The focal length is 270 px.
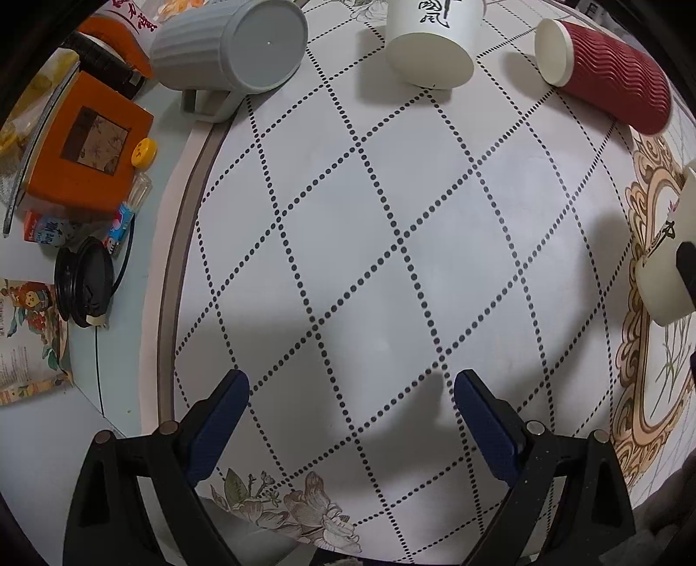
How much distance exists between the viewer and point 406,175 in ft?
0.436

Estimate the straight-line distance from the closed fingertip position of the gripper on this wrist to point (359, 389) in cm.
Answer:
1.7

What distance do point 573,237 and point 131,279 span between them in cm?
32.8

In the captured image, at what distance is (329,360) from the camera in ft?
0.453

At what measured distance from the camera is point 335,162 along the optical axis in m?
0.139

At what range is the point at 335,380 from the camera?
0.137 m

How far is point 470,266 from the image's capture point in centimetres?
12.7

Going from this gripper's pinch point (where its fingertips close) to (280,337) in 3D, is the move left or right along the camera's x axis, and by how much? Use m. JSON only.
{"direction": "left", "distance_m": 0.038}

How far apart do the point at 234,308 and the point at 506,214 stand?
164mm

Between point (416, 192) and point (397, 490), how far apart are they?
0.571ft

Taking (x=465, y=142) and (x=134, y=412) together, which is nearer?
(x=465, y=142)

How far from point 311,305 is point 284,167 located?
0.084 metres

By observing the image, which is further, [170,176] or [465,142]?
[170,176]

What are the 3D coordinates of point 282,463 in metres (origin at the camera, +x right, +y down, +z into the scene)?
(-0.043, 0.107, 0.142)

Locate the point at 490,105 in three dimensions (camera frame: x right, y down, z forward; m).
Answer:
(0.092, -0.124, 0.123)

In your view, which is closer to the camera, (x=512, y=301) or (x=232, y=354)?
(x=512, y=301)

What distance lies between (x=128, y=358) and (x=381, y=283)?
227mm

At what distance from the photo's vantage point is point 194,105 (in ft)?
0.513

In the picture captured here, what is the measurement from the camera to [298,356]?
0.141 metres

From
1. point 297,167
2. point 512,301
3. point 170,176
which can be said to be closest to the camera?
point 512,301

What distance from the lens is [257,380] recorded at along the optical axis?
5.72 inches

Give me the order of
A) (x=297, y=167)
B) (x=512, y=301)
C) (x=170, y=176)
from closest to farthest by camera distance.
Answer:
(x=512, y=301), (x=297, y=167), (x=170, y=176)

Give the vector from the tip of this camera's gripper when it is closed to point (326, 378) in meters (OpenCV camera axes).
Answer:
(-0.012, 0.010, 0.008)

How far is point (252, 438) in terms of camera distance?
0.146m

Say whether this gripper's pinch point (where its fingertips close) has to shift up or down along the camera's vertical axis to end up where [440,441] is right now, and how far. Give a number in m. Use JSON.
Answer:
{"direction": "down", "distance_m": 0.047}

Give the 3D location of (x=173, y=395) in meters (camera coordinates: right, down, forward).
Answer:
(-0.132, 0.075, 0.158)

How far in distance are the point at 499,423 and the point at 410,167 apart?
0.422ft
